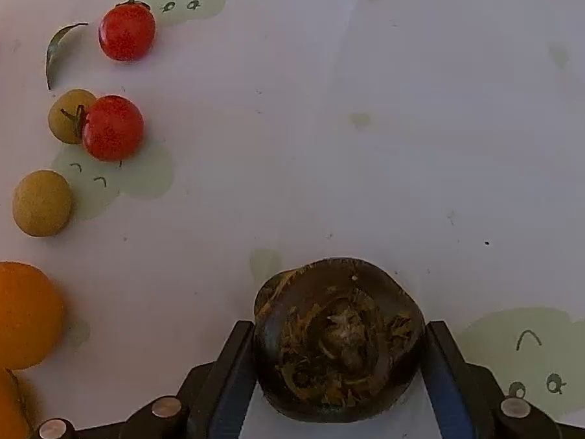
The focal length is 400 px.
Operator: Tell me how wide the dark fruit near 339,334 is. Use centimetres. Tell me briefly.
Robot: Approximately 4.6 centimetres.
